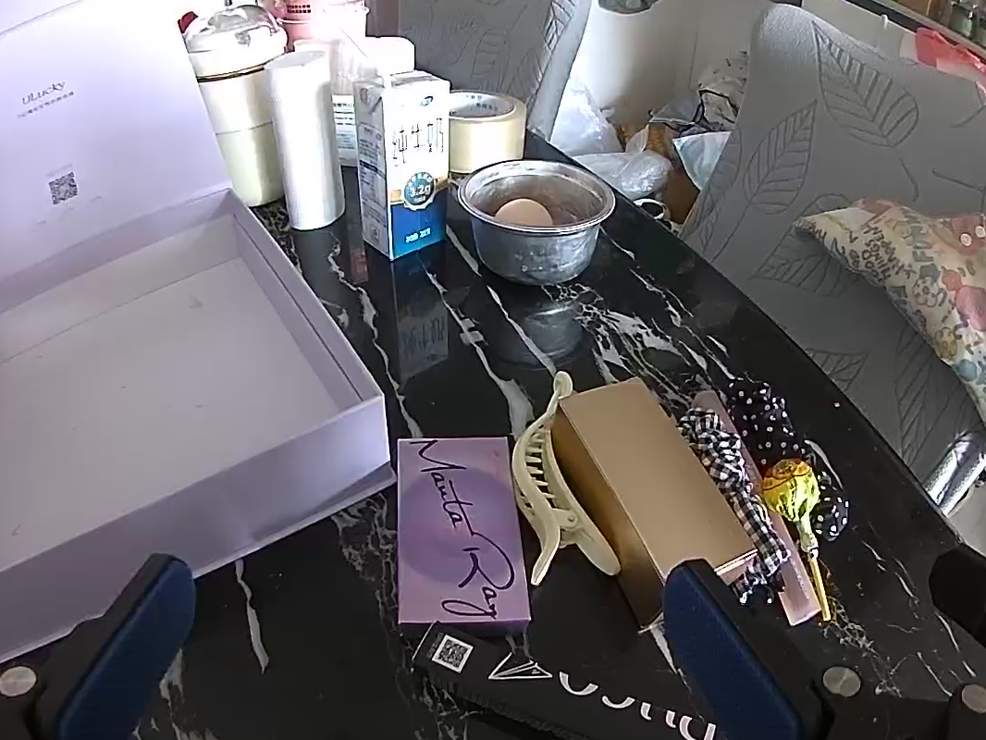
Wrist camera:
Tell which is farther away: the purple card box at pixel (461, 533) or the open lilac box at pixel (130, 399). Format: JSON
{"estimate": "open lilac box"}
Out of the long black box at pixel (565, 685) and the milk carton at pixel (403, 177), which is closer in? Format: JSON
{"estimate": "long black box"}
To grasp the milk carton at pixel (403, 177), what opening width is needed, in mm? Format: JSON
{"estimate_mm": 60}
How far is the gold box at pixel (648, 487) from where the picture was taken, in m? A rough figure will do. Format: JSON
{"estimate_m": 0.21}
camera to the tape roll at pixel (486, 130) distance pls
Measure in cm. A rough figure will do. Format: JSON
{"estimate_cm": 45}
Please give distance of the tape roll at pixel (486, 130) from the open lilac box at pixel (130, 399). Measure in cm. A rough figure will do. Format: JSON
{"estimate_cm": 35}
